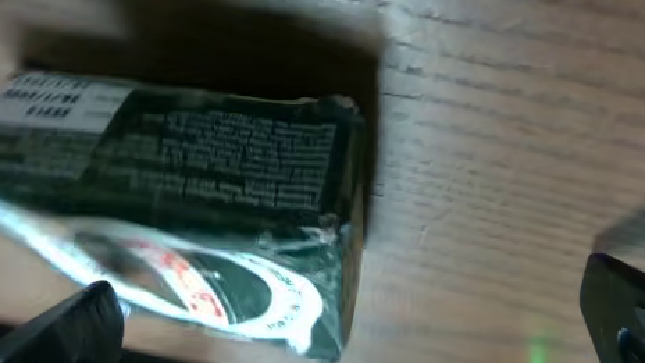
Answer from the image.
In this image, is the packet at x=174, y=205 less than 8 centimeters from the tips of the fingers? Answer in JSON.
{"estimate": true}
